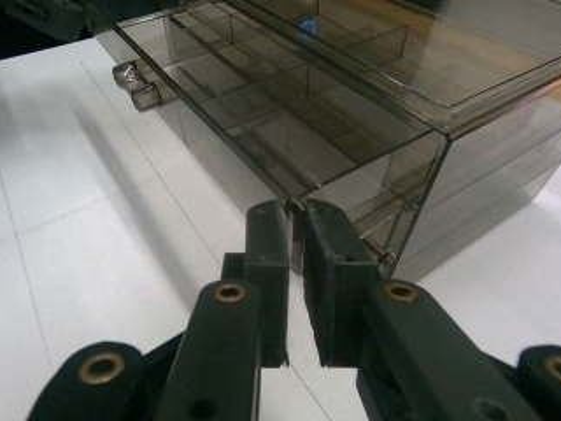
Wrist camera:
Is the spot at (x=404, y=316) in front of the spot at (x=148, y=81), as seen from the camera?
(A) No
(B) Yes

(B) Yes

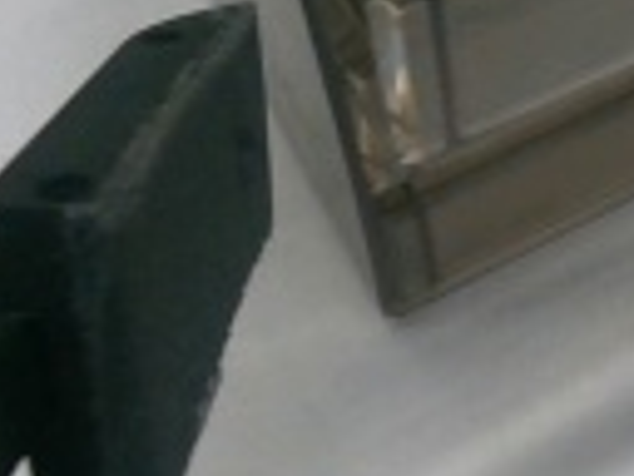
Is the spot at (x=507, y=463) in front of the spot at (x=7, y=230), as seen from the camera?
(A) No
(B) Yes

(A) No

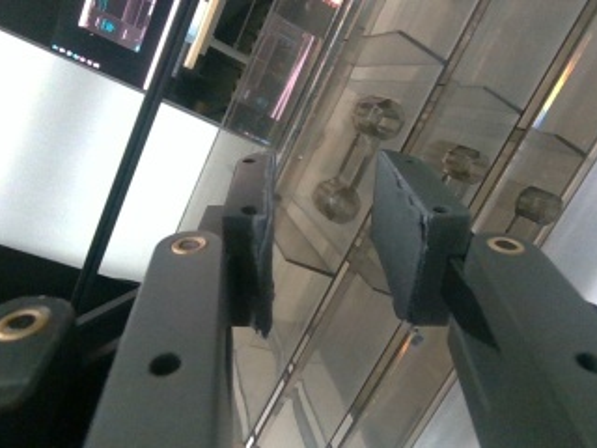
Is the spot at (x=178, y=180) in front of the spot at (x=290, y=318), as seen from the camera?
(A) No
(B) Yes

(A) No

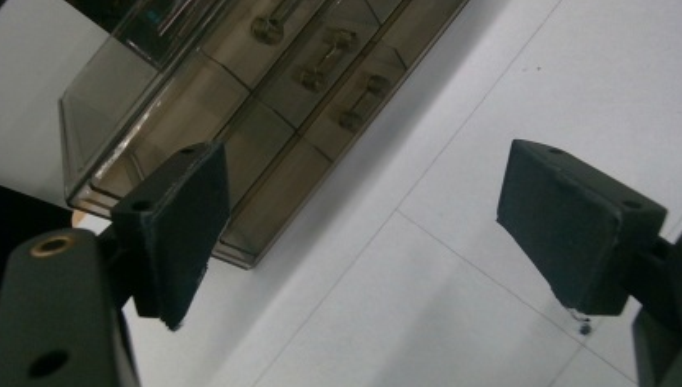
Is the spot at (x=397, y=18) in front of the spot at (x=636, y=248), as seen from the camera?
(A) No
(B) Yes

(A) No

